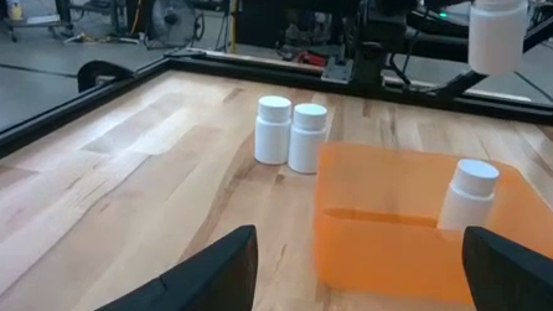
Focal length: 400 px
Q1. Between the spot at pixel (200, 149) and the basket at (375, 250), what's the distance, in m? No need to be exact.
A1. 0.27 metres

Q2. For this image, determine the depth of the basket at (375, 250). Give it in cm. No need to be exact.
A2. 27 centimetres

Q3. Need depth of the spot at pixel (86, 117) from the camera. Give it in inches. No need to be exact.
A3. 21 inches

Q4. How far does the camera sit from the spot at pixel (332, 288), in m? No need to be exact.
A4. 0.29 metres

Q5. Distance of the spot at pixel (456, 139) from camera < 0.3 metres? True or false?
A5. false

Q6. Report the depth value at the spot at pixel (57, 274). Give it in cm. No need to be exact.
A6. 30 centimetres

